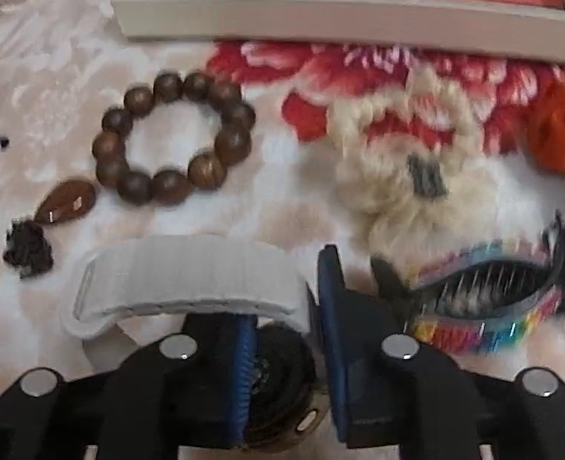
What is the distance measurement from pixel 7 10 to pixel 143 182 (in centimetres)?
35.4

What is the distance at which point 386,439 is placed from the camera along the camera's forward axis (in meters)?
0.07

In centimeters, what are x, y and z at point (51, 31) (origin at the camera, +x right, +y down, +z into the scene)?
(-20.5, -16.4, 34.0)

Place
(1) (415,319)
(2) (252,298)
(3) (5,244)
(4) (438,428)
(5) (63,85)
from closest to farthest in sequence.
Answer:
(4) (438,428)
(2) (252,298)
(1) (415,319)
(3) (5,244)
(5) (63,85)

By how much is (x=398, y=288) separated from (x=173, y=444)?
0.361ft

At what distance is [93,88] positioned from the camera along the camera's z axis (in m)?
0.28

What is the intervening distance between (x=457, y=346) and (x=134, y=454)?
0.13m

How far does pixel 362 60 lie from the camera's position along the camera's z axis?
264 millimetres

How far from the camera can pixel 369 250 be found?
190mm

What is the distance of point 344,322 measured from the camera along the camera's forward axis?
0.09 metres

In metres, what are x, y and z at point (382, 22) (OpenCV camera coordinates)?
(0.059, -0.120, 0.245)

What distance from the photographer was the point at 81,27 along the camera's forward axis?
33.2 centimetres

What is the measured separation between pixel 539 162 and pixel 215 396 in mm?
180

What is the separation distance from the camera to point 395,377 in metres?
0.08

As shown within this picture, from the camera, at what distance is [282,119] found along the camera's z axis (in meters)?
0.24

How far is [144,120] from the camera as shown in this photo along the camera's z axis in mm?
258

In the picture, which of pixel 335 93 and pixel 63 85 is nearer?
pixel 335 93

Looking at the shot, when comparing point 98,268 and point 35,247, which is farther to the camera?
point 35,247

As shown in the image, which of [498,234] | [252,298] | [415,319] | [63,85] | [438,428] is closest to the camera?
[438,428]

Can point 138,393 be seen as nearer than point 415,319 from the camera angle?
Yes

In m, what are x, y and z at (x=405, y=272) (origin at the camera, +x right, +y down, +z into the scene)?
(0.049, 0.018, 0.183)

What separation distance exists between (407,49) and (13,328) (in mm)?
268

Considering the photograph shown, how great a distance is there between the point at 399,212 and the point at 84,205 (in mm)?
156
